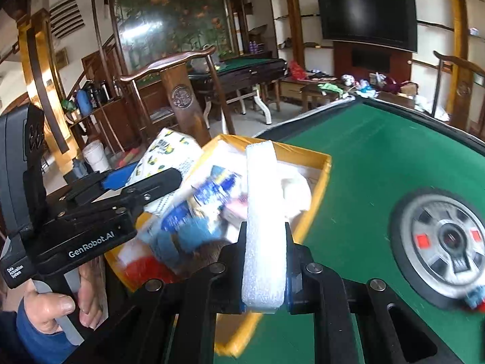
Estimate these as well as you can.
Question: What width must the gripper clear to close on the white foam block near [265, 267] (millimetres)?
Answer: 17 millimetres

